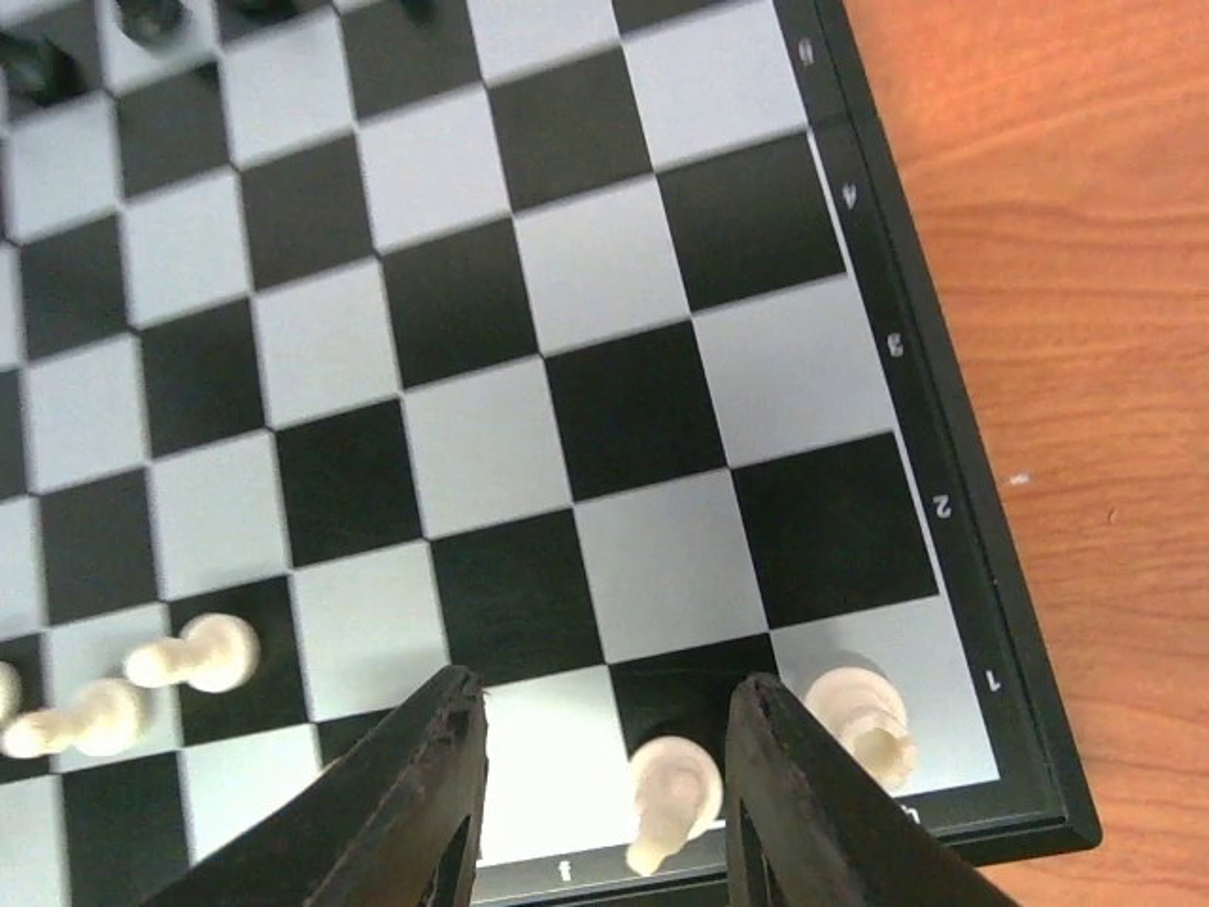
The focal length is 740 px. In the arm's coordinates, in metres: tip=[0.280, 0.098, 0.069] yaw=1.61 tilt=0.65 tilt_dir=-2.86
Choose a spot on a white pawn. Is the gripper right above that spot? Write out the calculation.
White pawn: pixel (216, 652)
Spot straight below the gripper: (659, 655)
Gap right in the picture: about -0.089 m
Gap up in the picture: about -0.001 m
Picture right, in the arm's axes = (cos(yaw), sin(yaw)) = (cos(1.61), sin(1.61)) = (-0.039, 0.999)
Picture up, in the arm's axes = (-sin(yaw), cos(yaw)) = (-0.999, -0.039)
Move = gap right * picture right + gap up * picture up = -0.089 * (-0.039, 0.999) + (-0.001) * (-0.999, -0.039) = (0.004, -0.089) m
New position = tip + move = (0.280, 0.098) + (0.004, -0.089) = (0.284, 0.009) m
Length of the move = sqrt(0.004^2 + (-0.089)^2) = 0.089 m
Lined up (within 0.02 m)? 0.089 >= 0.02, so no
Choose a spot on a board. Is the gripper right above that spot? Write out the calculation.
Board: pixel (497, 339)
Spot straight below the gripper: (659, 655)
Gap right in the picture: about -0.033 m
Gap up in the picture: about 0.064 m
Picture right, in the arm's axes = (cos(yaw), sin(yaw)) = (cos(1.61), sin(1.61)) = (-0.039, 0.999)
Picture up, in the arm's axes = (-sin(yaw), cos(yaw)) = (-0.999, -0.039)
Move = gap right * picture right + gap up * picture up = -0.033 * (-0.039, 0.999) + 0.064 * (-0.999, -0.039) = (-0.063, -0.035) m
New position = tip + move = (0.280, 0.098) + (-0.063, -0.035) = (0.217, 0.063) m
Length of the move = sqrt((-0.063)^2 + (-0.035)^2) = 0.072 m
Lined up (within 0.02 m)? 0.072 >= 0.02, so no
